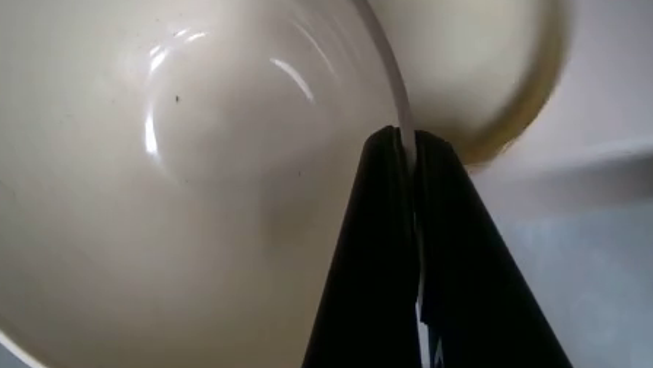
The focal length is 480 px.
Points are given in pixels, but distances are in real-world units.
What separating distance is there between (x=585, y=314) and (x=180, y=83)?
52.0cm

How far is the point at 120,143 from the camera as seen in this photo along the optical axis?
17.9 centimetres

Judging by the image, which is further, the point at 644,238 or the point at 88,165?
the point at 644,238

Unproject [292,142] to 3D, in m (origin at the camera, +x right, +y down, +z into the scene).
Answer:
(-0.011, -0.015, 0.168)

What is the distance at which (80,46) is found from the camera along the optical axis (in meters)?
0.16

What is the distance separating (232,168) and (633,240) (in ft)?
1.65

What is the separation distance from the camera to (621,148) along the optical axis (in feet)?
0.62

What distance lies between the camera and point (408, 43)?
0.24 metres

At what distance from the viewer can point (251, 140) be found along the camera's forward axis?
6.81 inches

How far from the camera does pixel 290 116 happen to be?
16.6 centimetres

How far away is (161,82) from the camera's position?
0.17 m

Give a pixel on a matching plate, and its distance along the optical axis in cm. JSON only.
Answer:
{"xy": [470, 43], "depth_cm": 22.4}

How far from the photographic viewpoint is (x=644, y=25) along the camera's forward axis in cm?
18.7

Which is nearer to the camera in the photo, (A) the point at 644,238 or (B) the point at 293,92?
(B) the point at 293,92

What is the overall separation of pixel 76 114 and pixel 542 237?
519mm

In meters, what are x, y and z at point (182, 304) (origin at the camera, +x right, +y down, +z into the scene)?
(-0.048, 0.041, 0.171)
